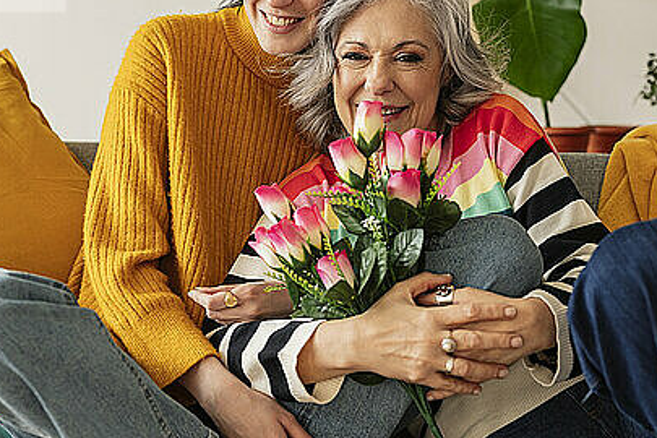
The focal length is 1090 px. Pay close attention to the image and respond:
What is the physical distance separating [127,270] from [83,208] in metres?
0.27

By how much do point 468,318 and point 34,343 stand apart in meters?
0.49

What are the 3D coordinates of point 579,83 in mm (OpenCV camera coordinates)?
(706, -380, 3081)

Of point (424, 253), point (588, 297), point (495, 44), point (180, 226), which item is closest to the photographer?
point (588, 297)

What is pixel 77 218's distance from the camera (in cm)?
173

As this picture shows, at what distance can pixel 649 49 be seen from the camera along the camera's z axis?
120 inches

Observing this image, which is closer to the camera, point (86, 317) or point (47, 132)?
point (86, 317)

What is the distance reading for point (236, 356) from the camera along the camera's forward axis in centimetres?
140

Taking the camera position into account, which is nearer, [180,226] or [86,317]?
[86,317]

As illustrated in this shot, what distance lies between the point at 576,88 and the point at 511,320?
1.91 meters

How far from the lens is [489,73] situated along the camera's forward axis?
5.49ft

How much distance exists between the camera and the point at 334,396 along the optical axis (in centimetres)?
133

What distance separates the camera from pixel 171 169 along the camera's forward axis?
64.8 inches

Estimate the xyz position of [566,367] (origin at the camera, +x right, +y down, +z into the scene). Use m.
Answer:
(0.29, 0.18, 1.33)

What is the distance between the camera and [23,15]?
10.5 feet

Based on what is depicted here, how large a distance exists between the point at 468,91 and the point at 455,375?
54cm

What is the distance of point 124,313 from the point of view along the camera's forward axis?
1.48 meters

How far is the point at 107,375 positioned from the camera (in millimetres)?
1230

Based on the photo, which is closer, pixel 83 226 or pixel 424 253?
pixel 424 253

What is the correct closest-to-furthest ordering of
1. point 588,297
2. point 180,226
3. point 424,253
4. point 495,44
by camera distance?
point 588,297
point 424,253
point 180,226
point 495,44

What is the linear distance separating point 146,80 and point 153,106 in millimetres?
49

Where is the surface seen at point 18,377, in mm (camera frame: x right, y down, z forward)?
(-340, 173, 1192)

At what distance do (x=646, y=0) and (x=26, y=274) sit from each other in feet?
7.44
